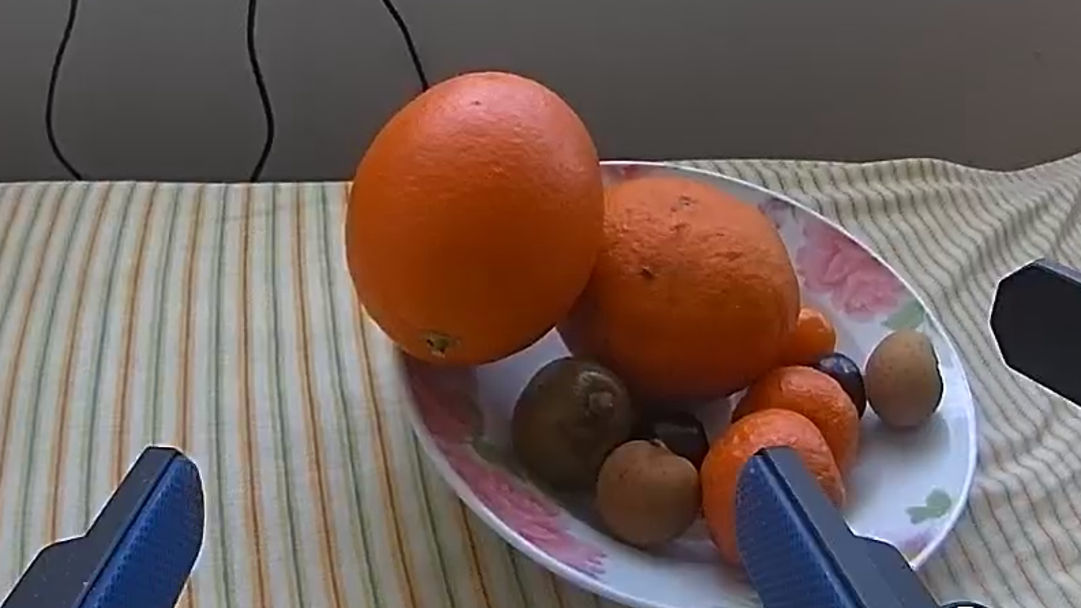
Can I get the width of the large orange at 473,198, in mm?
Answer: Around 60 mm across.
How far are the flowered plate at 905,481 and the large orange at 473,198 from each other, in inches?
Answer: Roughly 5.8 in.
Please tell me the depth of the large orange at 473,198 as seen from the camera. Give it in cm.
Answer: Maybe 18.4 cm.
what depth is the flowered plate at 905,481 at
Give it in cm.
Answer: The camera is 20.7 cm from the flowered plate at 905,481.
